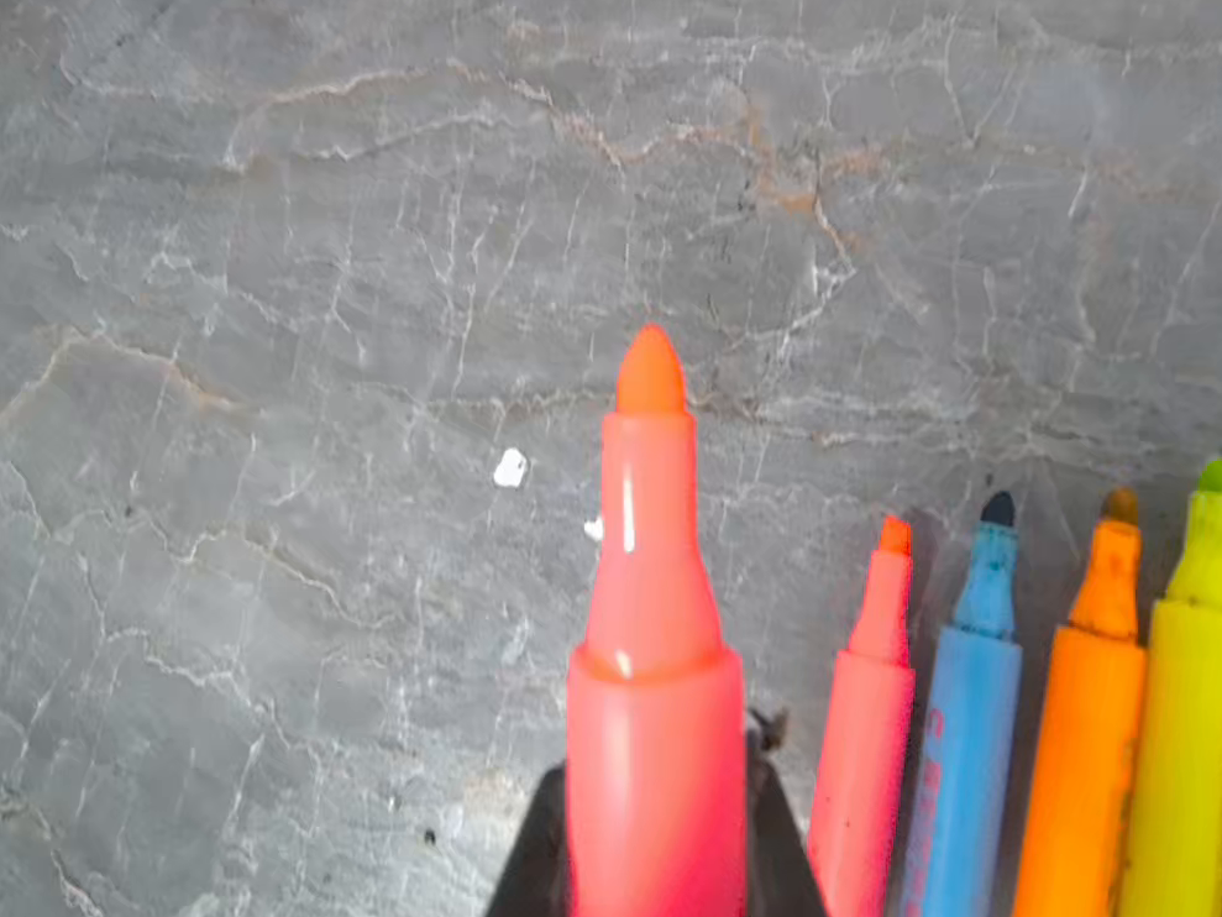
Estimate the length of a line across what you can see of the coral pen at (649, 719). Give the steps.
Physical size ~ 1.6 cm
Edge pixels: (567, 719), (743, 719)
Size in the image = 743 - 567 = 176 px
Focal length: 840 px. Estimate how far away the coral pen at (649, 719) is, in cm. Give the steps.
Distance = focal length * physical size / size in the image = 840 * 1.6 / 176 = 7.6 cm
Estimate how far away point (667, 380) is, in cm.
8.9
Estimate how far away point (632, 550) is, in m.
0.08
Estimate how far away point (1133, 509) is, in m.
0.16
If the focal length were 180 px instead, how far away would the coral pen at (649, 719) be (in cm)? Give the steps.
Distance = focal length * physical size / size in the image = 180 * 1.6 / 176 = 1.6 cm
